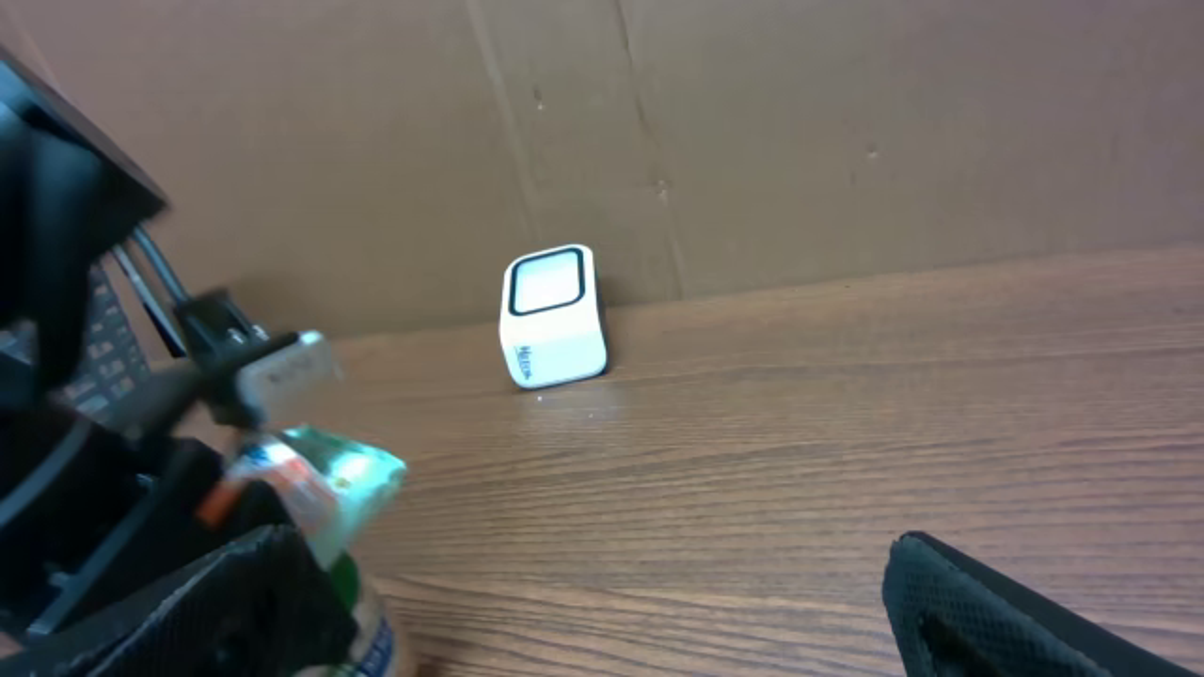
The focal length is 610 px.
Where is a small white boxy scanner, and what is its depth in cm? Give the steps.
Position in the image: (554, 330)
Edge pixels: (502, 326), (601, 307)
Size in the image = √((601 − 502)² + (326 − 307)²) = 101 px
True size ≈ 9.1 cm
Depth = focal length × true size ÷ size in the image = 610 × 9.1 ÷ 101 = 55.0 cm
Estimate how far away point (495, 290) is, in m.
0.729
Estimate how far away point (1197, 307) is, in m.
0.416
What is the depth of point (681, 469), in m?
0.403
